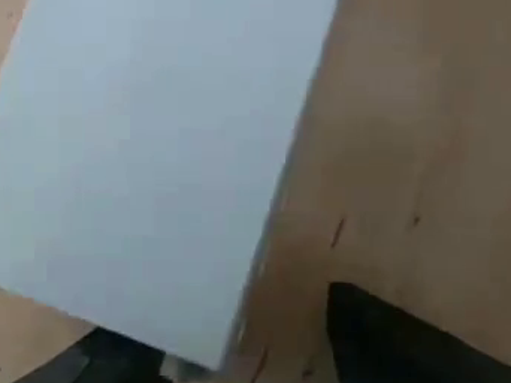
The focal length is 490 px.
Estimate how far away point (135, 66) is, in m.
0.073
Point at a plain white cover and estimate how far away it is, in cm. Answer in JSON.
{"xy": [106, 214], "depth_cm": 7.2}
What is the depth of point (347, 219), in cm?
11.3
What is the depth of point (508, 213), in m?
0.108
